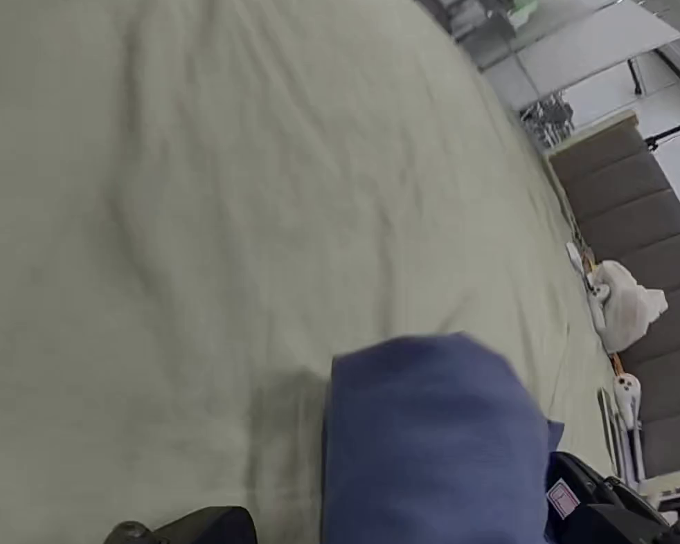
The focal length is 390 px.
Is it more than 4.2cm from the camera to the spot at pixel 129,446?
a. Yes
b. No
a
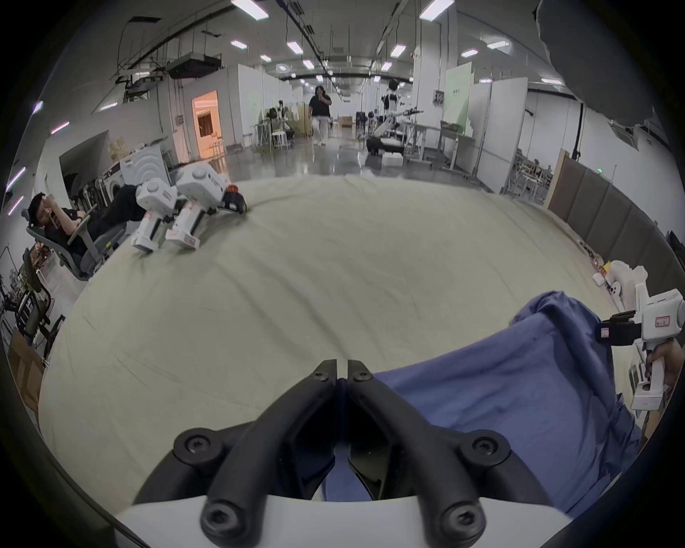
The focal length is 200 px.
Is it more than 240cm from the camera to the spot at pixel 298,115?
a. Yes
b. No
a
